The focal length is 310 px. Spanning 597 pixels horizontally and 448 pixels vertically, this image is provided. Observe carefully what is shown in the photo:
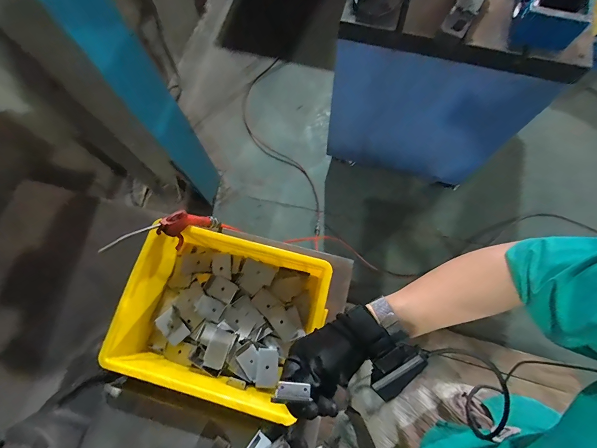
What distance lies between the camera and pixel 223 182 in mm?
1521

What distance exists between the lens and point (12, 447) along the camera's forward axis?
0.50 meters

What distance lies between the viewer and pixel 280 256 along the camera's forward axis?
0.55 meters

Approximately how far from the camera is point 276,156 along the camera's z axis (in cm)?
154.6

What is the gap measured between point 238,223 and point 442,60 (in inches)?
40.70

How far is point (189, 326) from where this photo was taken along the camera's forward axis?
60.8 cm

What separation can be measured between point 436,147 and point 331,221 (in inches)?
20.85

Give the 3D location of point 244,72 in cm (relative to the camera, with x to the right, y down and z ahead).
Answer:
(-30.2, -84.2, 173.4)

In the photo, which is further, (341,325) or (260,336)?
(260,336)

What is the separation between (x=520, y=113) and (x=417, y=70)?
380 mm

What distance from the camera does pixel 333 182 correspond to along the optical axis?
1.48 meters

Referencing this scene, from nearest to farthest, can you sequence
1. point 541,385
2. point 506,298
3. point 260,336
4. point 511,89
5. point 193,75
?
point 506,298, point 260,336, point 511,89, point 541,385, point 193,75

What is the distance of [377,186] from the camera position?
58.60 inches

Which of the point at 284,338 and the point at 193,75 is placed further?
the point at 193,75

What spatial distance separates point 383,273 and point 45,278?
1.11 m

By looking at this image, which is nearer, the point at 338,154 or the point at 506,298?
the point at 506,298

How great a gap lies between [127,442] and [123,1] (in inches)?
60.66

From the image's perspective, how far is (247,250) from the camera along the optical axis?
571mm

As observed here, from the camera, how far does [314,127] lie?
1.62 m

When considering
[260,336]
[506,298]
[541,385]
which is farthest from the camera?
[541,385]

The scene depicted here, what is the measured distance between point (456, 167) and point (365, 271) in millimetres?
576

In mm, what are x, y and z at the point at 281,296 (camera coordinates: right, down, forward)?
(-34, 144, 627)

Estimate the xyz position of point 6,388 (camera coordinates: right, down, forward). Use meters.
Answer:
(-0.560, 0.316, 0.600)
